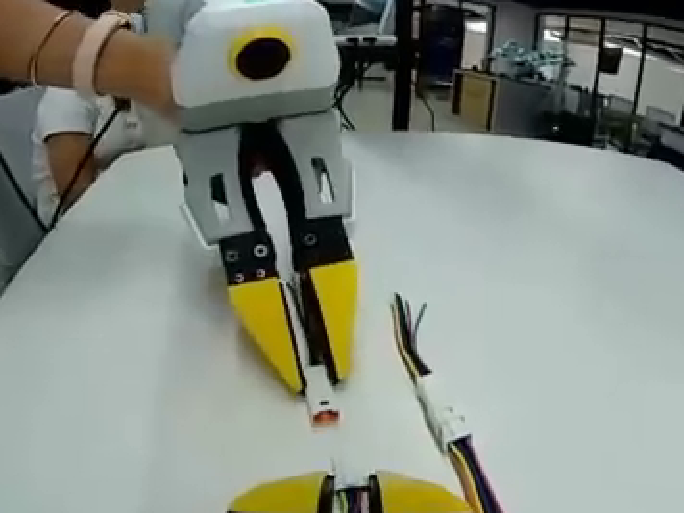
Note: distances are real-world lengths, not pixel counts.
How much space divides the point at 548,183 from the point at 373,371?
38.8cm

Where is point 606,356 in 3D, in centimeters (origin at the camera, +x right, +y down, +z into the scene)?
(14.3, 5.0, 17.9)

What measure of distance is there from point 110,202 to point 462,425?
1.217 ft

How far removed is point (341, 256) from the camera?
0.548 ft

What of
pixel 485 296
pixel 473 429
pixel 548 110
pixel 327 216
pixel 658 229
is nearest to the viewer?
pixel 473 429

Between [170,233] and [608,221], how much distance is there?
1.339 feet

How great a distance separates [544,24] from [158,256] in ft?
24.083

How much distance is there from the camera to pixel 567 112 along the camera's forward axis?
14.406ft

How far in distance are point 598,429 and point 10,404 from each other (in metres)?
0.274

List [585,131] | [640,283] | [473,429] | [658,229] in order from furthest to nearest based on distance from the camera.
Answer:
[585,131], [658,229], [640,283], [473,429]

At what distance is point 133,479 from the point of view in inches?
4.60

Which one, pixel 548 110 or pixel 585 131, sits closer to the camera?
pixel 585 131

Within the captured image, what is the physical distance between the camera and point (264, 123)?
0.613ft

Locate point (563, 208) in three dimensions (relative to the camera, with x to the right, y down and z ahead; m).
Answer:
(0.226, -0.054, 0.368)

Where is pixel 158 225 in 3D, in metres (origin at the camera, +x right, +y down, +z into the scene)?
(-0.148, -0.027, 0.303)

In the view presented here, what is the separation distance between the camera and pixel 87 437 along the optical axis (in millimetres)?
130

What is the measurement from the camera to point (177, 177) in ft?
1.339

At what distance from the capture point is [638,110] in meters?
4.027

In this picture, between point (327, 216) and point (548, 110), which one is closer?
point (327, 216)

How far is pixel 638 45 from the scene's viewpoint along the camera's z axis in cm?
381.2

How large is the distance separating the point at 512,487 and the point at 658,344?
149 millimetres

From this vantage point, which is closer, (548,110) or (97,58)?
(97,58)

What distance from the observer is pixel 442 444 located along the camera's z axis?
13.7 cm
